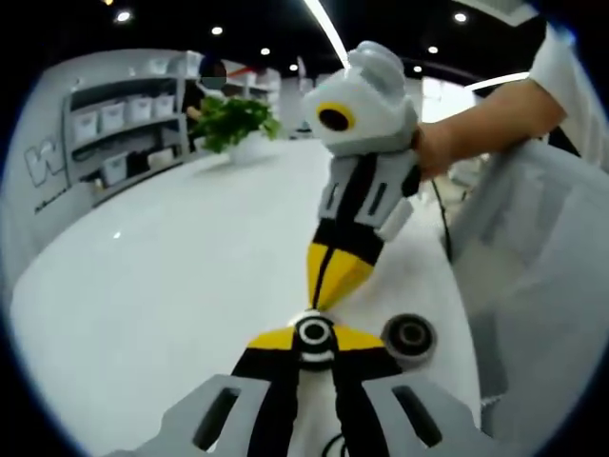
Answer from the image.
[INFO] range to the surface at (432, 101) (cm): 340.9
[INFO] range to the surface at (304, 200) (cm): 37.0
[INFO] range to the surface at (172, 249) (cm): 23.7
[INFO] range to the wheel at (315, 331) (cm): 12.1
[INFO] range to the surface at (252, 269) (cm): 20.5
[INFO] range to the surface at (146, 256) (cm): 22.3
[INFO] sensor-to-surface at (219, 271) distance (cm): 20.2
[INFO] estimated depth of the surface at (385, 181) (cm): 12.9
